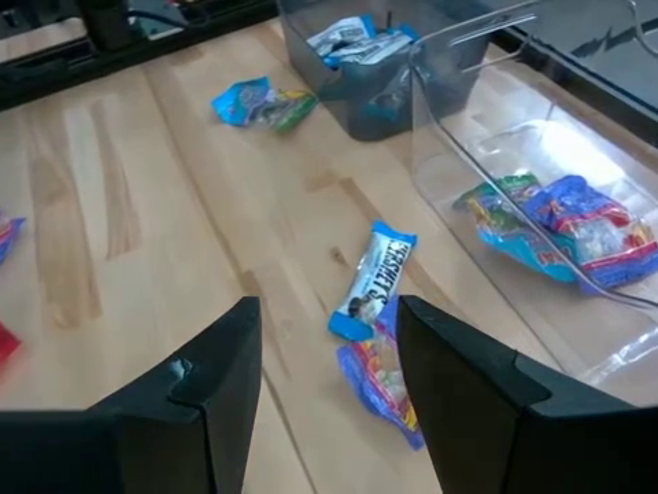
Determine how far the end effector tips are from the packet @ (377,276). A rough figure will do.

8 inches.

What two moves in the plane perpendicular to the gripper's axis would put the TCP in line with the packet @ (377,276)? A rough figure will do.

2 inches to the right, then 3 inches down.

